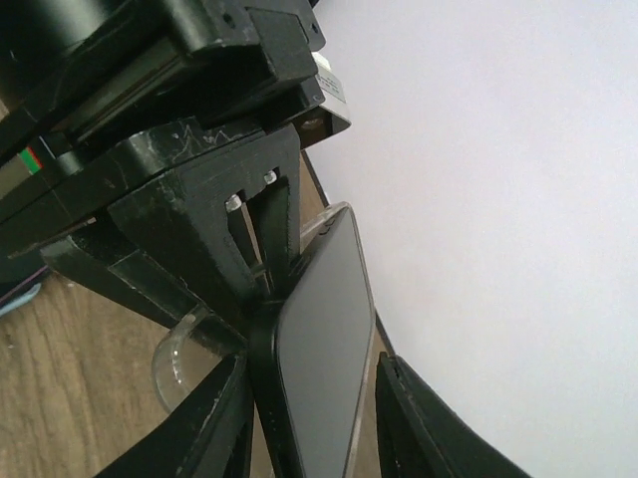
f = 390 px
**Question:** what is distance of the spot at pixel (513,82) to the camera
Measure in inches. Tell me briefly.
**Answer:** Relative to the camera, the spot at pixel (513,82) sits at a depth of 17.8 in.

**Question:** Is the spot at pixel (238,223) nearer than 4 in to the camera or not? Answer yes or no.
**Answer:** no

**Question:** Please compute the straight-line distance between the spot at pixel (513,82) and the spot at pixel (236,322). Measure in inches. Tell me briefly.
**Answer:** distance from the spot at pixel (513,82) to the spot at pixel (236,322) is roughly 18.8 in

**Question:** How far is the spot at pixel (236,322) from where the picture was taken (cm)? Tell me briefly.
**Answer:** The distance from the camera to the spot at pixel (236,322) is 10.4 cm.

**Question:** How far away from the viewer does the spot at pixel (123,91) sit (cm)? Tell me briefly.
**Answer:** Measured from the camera, the spot at pixel (123,91) is 7.6 cm away.

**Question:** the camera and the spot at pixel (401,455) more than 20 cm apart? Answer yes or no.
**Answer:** no

